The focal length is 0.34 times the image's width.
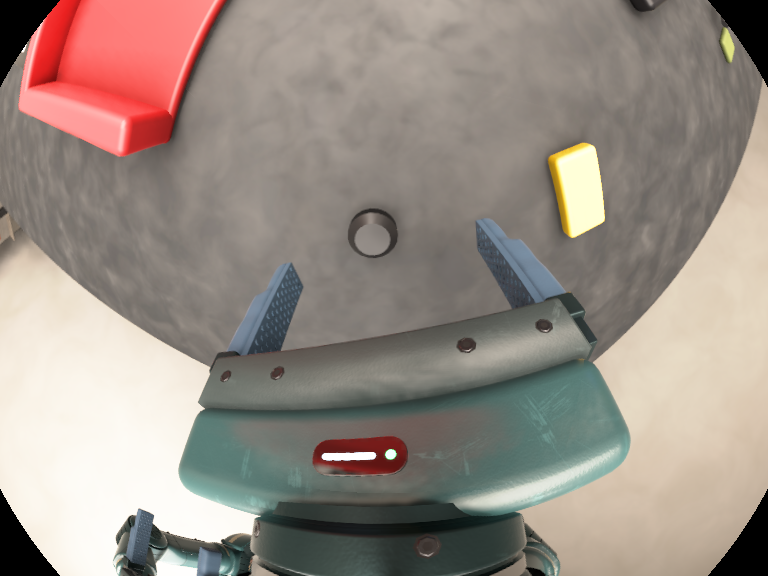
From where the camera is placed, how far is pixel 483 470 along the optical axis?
0.114ft

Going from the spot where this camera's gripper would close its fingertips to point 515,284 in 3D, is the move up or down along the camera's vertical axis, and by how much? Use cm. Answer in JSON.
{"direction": "down", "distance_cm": 1.8}

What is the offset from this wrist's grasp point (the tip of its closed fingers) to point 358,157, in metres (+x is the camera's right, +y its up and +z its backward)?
(-0.017, 0.071, -0.015)

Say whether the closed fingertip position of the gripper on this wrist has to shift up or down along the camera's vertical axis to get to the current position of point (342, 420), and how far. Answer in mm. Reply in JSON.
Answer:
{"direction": "down", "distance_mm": 48}

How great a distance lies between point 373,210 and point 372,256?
3.5 cm

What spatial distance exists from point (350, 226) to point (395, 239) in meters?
0.035

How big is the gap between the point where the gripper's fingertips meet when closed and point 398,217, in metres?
0.056

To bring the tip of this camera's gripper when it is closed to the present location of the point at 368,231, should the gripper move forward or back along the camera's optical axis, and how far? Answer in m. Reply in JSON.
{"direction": "forward", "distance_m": 0.032}

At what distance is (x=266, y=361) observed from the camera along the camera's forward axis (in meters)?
0.070

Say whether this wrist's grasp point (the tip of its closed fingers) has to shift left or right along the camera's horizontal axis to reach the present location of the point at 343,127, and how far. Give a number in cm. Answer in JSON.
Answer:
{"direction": "left", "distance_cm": 2.7}

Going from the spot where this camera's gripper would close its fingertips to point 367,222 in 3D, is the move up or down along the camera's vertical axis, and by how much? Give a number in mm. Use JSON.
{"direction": "up", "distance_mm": 27}

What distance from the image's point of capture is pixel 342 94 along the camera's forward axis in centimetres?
13.8

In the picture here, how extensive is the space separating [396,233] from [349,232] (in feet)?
0.114

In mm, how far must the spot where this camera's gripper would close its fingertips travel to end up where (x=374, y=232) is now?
39

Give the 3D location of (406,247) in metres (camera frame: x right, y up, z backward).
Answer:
(0.018, 0.033, -0.210)

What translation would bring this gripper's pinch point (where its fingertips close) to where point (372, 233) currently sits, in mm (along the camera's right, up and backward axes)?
(-8, 19, -33)

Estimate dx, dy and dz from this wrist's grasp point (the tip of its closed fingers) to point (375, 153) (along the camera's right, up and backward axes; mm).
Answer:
(-6, 73, -13)

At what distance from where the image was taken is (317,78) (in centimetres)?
13.0

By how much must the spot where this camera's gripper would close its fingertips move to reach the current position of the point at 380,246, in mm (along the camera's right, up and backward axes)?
(-2, 11, -40)

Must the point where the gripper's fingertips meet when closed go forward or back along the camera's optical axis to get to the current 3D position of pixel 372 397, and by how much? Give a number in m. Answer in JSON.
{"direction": "back", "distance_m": 0.098}
